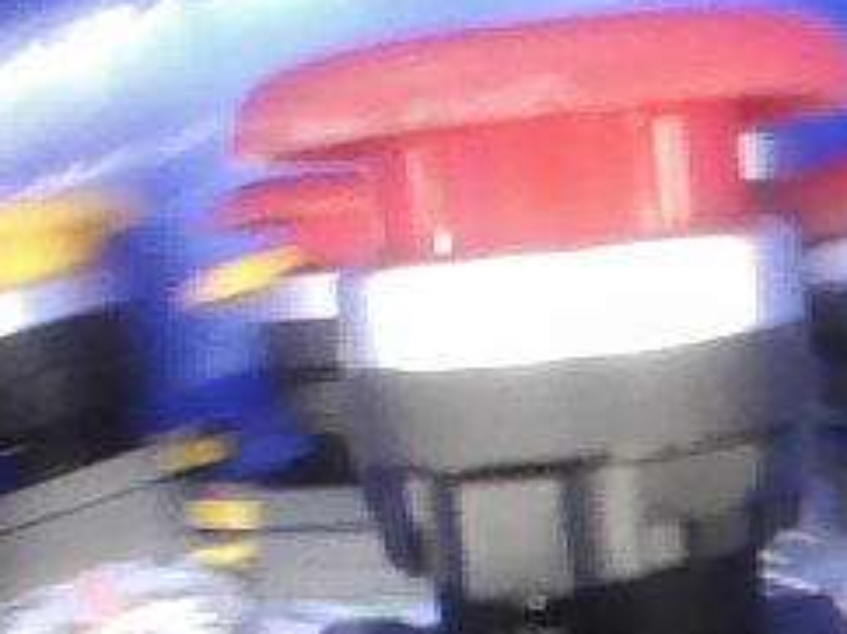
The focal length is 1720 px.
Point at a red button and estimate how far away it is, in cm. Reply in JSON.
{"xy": [551, 131], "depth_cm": 9.6}
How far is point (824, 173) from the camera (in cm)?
22.3
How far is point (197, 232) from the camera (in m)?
0.256
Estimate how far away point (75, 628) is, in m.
0.236
